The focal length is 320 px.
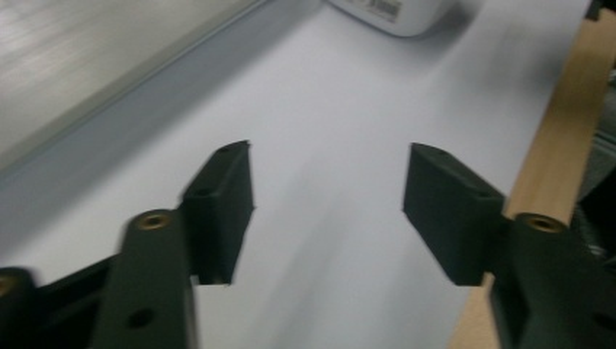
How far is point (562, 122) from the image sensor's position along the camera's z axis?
0.248 metres

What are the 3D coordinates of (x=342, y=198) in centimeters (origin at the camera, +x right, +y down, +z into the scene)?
(2.0, 1.4, 18.6)

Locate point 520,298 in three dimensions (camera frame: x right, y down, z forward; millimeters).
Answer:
(41, 24, 60)

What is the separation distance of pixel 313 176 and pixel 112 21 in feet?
0.621

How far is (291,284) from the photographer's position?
158 mm

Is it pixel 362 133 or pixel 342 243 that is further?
pixel 362 133

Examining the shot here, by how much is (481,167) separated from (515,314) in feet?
0.536

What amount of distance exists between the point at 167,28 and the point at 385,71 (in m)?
0.167

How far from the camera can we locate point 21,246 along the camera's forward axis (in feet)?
0.514

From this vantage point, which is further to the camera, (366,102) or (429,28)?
(429,28)

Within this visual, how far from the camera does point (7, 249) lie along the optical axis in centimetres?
15.6

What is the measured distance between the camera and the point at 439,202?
0.299 feet

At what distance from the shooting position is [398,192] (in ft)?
0.628

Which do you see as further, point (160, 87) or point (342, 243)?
point (160, 87)

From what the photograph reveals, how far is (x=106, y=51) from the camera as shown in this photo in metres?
0.212

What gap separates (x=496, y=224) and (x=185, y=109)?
194 mm

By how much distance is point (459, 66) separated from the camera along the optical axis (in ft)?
0.851

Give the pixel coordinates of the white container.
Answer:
(397, 13)
